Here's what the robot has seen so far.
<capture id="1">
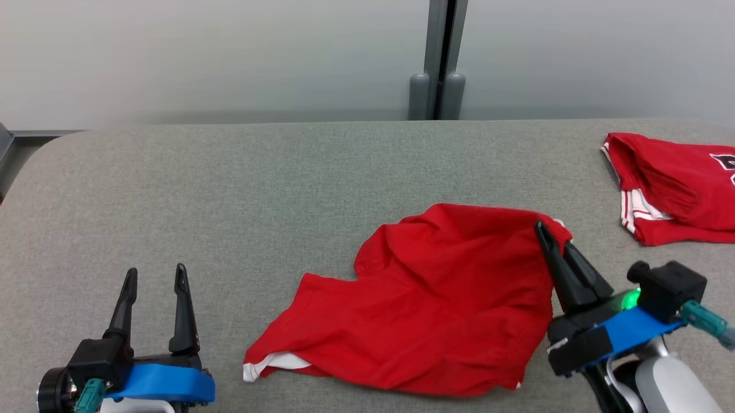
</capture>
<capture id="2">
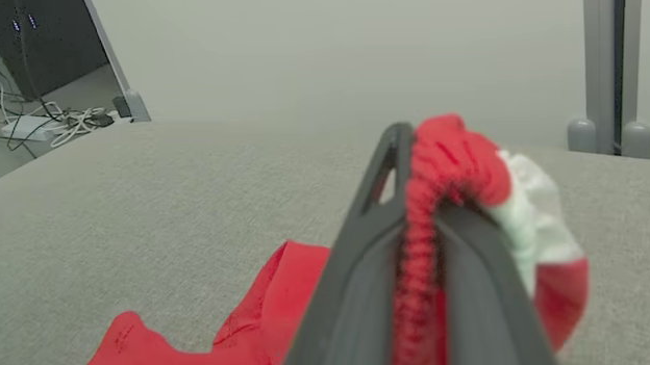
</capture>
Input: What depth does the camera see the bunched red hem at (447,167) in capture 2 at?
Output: 0.082 meters
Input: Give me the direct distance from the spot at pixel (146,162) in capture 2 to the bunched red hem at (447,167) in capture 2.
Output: 0.538 meters
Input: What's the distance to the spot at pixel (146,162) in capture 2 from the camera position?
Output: 0.580 meters
